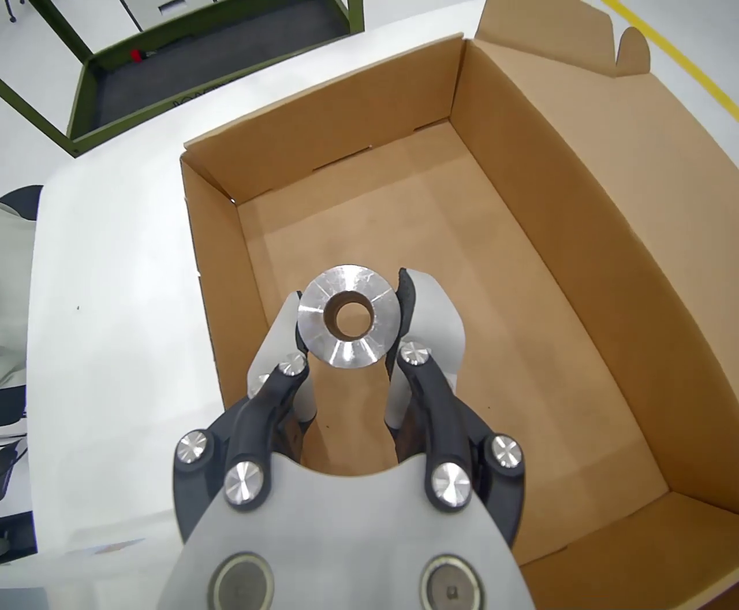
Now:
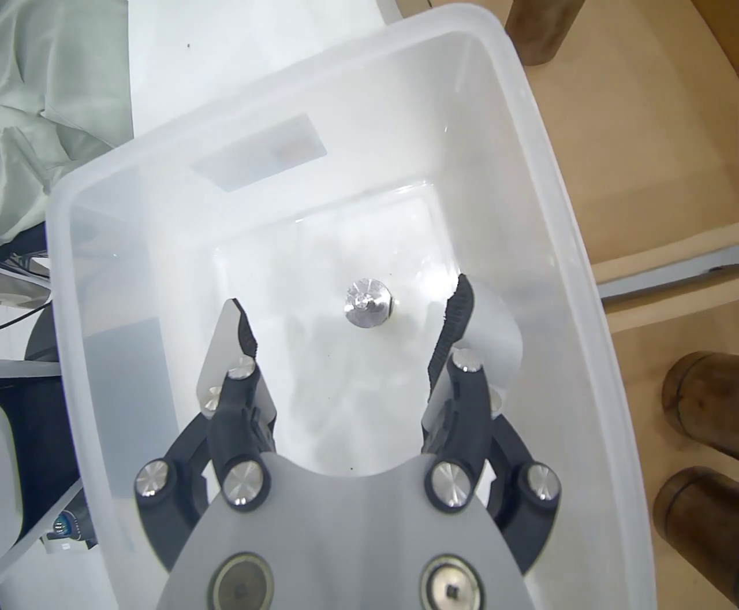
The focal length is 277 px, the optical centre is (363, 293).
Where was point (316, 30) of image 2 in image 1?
[190, 310]
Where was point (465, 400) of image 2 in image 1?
on the gripper
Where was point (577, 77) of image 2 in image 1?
hidden
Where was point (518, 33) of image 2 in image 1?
hidden
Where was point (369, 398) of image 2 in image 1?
out of view
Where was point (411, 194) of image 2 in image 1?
hidden
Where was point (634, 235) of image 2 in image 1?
hidden
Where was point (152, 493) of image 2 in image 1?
on the gripper
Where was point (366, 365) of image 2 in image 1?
out of view
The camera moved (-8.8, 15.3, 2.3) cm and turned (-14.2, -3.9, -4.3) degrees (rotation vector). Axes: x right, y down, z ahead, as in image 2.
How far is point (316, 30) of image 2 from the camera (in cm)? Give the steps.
Match in image 1: (190, 310)
Lens distortion: too large to triangulate
Depth ≈ 20.4 cm
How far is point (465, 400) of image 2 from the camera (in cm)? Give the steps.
Match in image 1: it moves with the camera, so can't triangulate
Depth ≈ 7.5 cm
